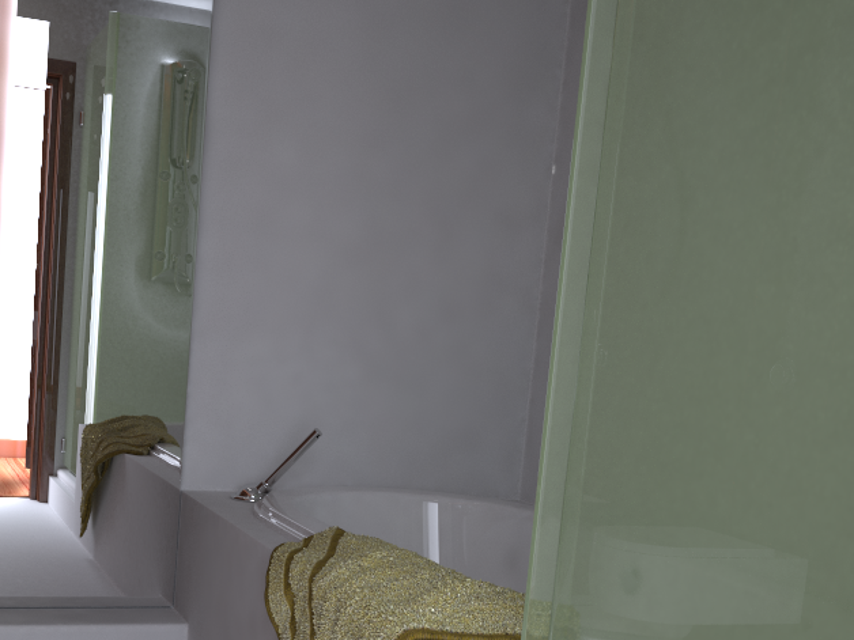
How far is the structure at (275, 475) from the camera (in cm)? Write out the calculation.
Opposite edges: (240, 500), (321, 433)
Physical size ~ 27.8 cm
Size in the image = sqrt((321 - 240)**2 + (500 - 433)**2) = 105 px
Focal length ~ 1210 px
Distance from the camera = focal length * physical size / size in the image = 1210 * 27.8 / 105 = 320.4 cm
